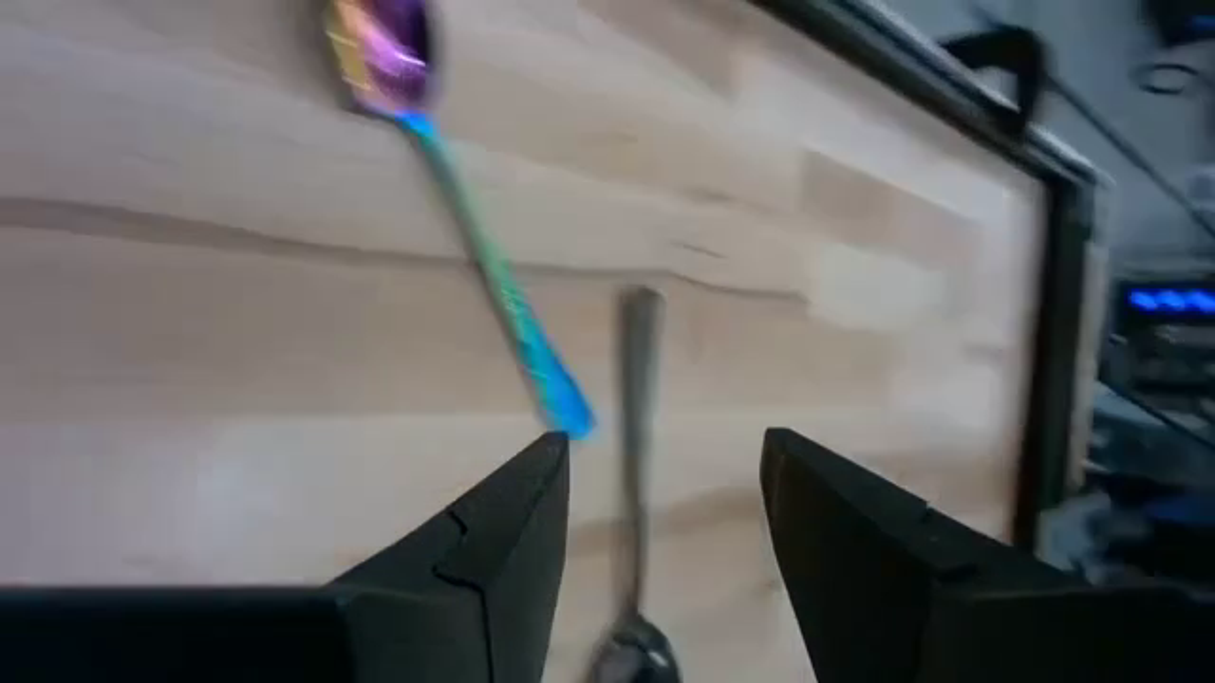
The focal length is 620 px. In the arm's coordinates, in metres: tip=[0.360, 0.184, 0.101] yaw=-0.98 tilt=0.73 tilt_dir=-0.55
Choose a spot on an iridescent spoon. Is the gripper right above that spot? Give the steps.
Iridescent spoon: pixel (376, 29)
Going straight down, the gripper lands at: (422, 389)
Offset right in the image ≈ -0.017 m
Offset up in the image ≈ 0.102 m
Image right, in the arm's axes = (cos(yaw), sin(yaw)) = (cos(-0.98), sin(-0.98)) = (0.557, -0.830)
Image up, in the arm's axes = (-sin(yaw), cos(yaw)) = (0.830, 0.557)
Move = offset right × image right + offset up × image up = -0.017 × (0.557, -0.830) + 0.102 × (0.830, 0.557) = (0.075, 0.071) m
Target = tip + move = (0.360, 0.184) + (0.075, 0.071) = (0.435, 0.255) m
Length of the move = √(0.075² + 0.071²) = 0.103 m
Lined up (within 0.02 m)? 0.103 ≥ 0.02, so no
